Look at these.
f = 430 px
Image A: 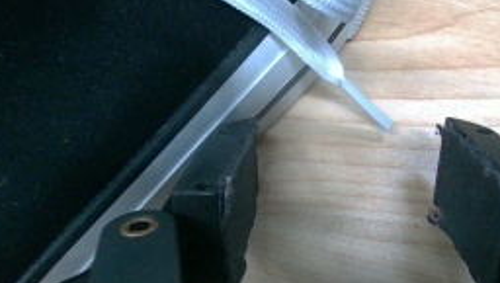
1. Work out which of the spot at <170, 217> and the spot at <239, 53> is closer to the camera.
The nearer one is the spot at <170, 217>.
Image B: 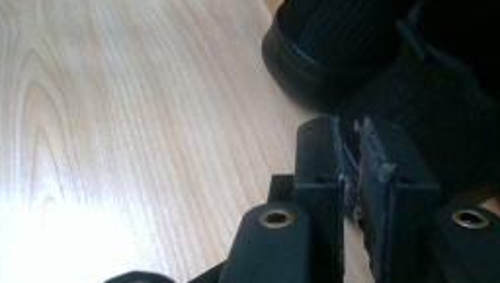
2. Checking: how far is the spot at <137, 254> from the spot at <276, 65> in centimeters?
~13.8 cm
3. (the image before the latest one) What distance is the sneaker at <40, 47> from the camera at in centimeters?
I'd estimate 7.4 cm.
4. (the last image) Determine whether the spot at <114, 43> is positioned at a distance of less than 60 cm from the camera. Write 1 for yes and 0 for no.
1
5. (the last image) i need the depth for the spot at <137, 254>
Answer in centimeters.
Looks like 24.7 cm.
